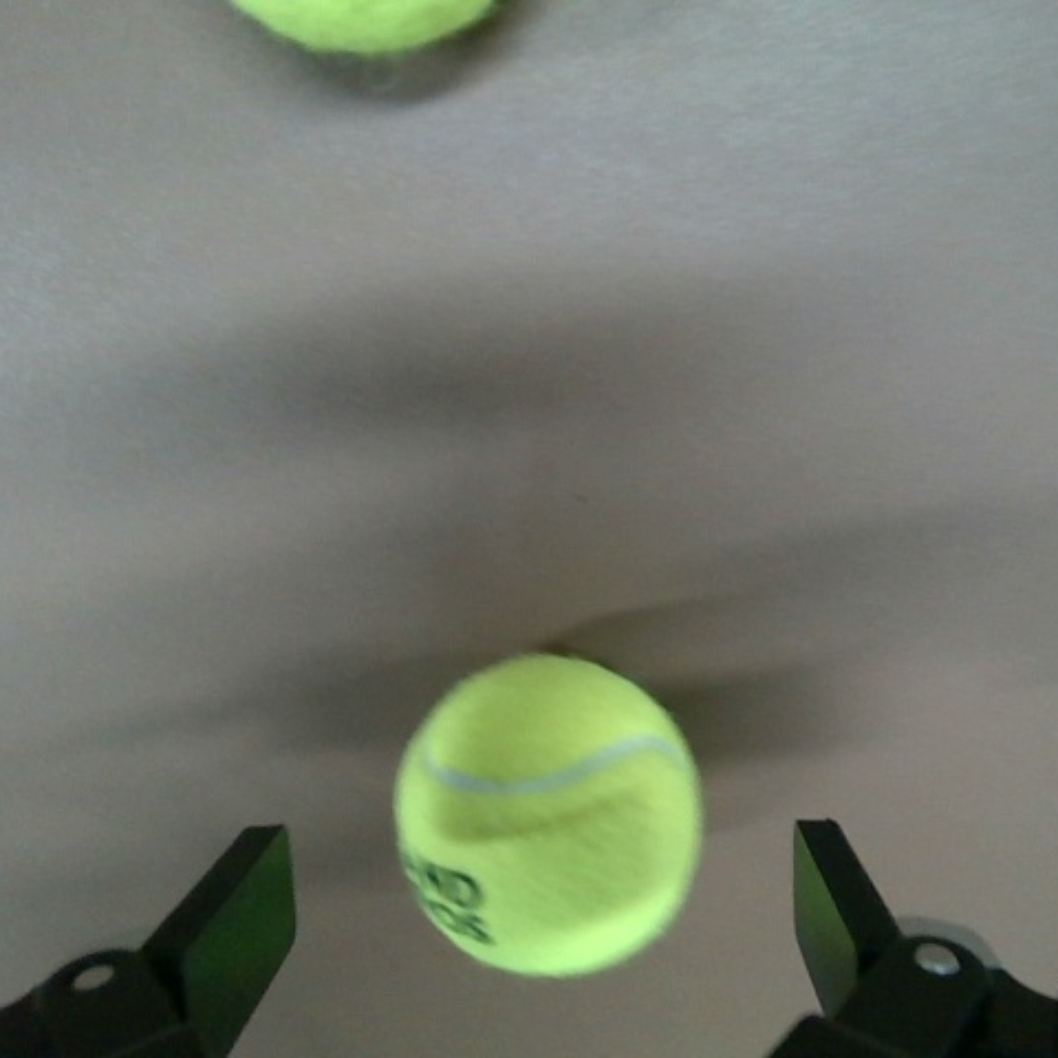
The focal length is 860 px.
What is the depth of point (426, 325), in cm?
18.9
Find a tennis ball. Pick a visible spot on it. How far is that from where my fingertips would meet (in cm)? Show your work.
Where the fingertips would meet: at (544, 843), depth ≈ 16.4 cm
Tennis ball: at (547, 803), depth ≈ 16.2 cm
Forward = object depth − fingertip depth = 16.2 − 16.4 = -0.2 cm
Right of the fingertips ≈ 0.1 cm
Down from the fingertips ≈ -0.8 cm
Straight-line distance = √(forward² + right² + down²) = √((-0.2)² + 0.1² + (-0.8)²) = 0.8 cm
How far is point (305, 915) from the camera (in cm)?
24.7
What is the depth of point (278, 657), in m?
0.219
